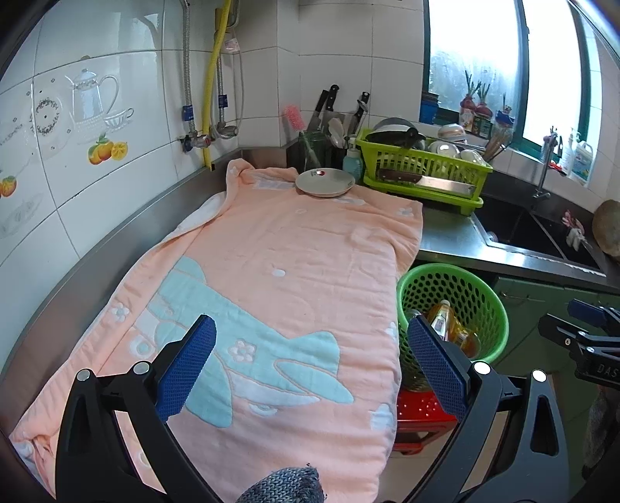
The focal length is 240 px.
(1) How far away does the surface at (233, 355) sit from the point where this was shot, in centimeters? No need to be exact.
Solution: Estimated at 30 centimeters.
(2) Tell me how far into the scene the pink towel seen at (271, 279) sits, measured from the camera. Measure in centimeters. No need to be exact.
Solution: That's 42 centimeters.
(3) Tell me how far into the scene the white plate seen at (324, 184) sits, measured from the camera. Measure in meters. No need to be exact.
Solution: It's about 0.73 meters away.
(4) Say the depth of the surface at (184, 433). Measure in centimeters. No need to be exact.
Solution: That's 20 centimeters.
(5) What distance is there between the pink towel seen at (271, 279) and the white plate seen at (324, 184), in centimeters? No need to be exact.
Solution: I get 42 centimeters.
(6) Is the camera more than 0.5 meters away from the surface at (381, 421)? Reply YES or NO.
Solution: NO.
